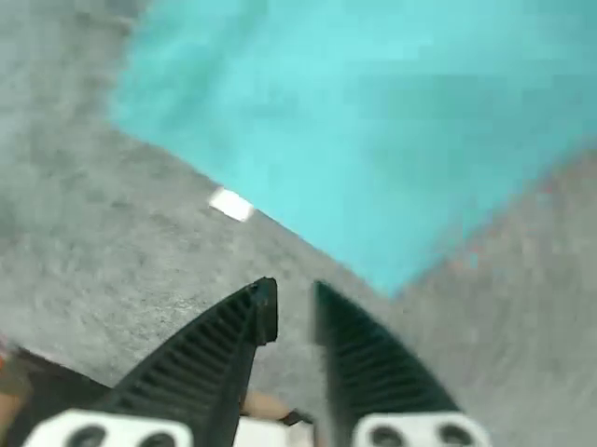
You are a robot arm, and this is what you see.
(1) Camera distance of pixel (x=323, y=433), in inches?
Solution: Approximately 11.3 inches
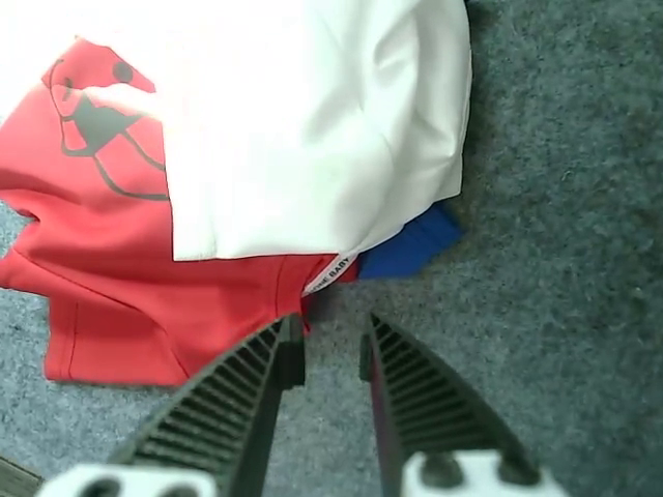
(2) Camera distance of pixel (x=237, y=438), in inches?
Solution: Approximately 3.4 inches
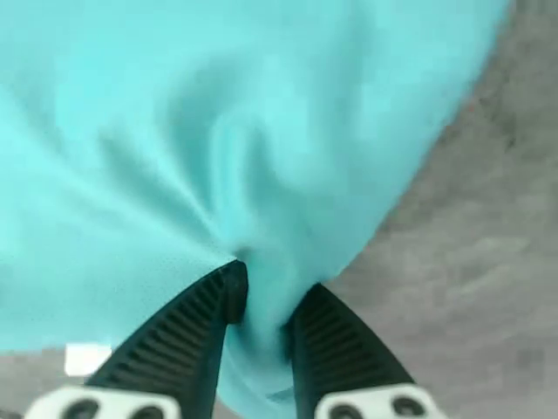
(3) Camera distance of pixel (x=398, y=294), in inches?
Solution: Approximately 5.9 inches
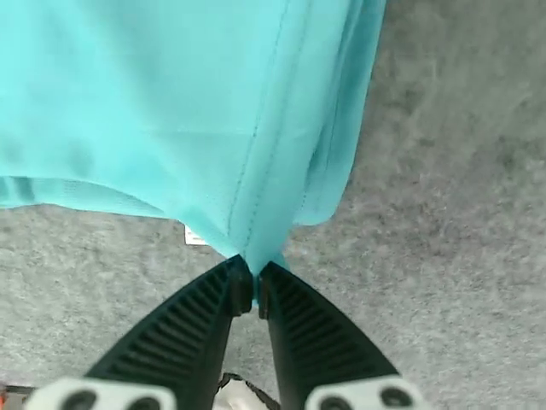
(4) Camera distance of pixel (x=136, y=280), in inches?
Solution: Approximately 8.7 inches
